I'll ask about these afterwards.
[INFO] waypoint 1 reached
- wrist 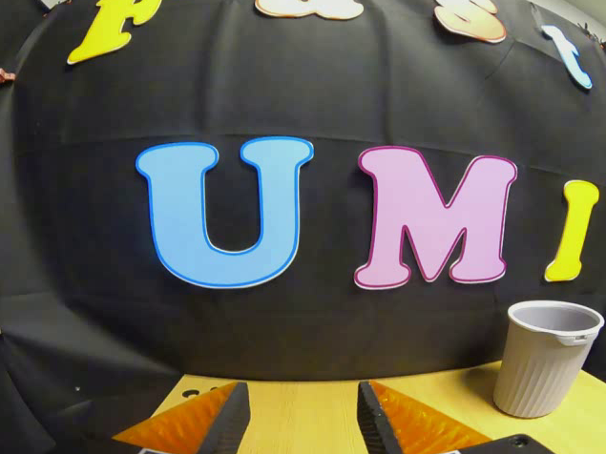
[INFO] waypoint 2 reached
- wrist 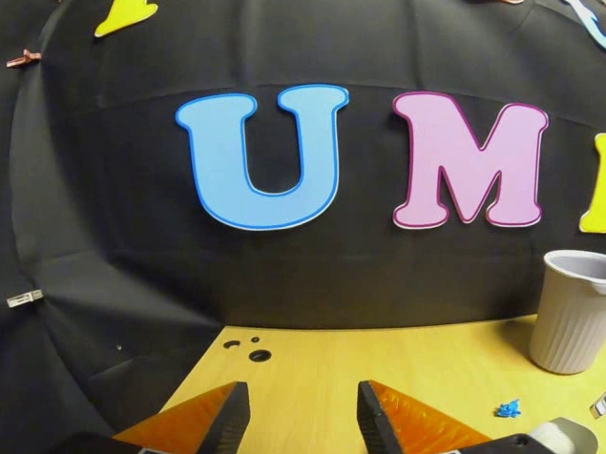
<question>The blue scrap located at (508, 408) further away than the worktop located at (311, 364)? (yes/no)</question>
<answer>No</answer>
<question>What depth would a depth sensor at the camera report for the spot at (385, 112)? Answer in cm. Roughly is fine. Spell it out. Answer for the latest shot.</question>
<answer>Forty-six centimetres</answer>
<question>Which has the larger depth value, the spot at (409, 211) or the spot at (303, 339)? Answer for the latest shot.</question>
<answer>The spot at (303, 339)</answer>
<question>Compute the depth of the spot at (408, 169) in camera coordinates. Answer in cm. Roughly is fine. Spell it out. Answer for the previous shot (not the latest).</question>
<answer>Forty-eight centimetres</answer>
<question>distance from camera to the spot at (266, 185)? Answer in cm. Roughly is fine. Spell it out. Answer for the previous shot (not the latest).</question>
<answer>Forty-seven centimetres</answer>
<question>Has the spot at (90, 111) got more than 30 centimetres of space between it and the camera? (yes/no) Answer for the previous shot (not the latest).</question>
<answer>Yes</answer>
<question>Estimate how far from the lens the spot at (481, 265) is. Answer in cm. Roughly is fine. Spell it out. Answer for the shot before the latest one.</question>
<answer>Fifty centimetres</answer>
